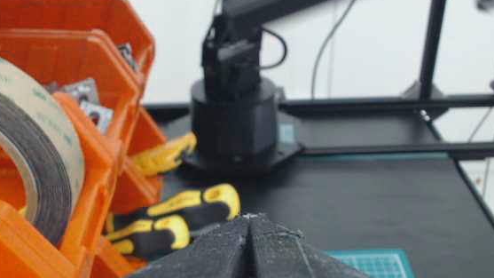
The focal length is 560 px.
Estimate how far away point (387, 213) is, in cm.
66.7
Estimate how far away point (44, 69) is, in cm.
36.3
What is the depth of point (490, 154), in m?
0.777
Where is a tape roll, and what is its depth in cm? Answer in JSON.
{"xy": [31, 145], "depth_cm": 23.1}
